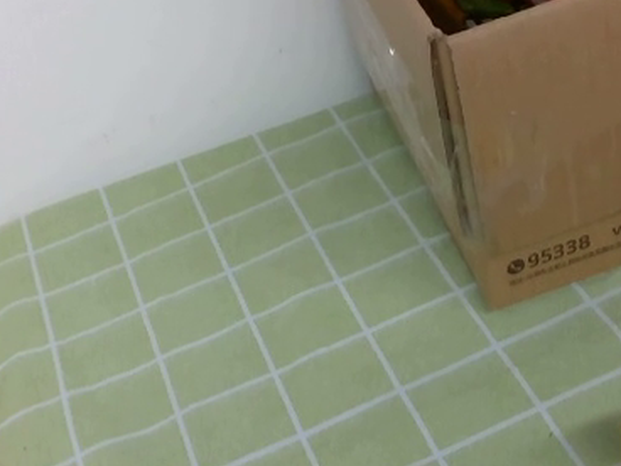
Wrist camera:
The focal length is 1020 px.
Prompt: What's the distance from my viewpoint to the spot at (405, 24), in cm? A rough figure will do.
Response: 43

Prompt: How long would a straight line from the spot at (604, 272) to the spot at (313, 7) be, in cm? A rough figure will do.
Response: 25

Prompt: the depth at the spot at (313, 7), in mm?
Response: 636

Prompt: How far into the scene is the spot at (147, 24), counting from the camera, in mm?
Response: 617

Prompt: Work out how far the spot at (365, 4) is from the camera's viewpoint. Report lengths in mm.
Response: 541

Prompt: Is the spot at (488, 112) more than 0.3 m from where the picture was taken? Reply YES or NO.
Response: YES

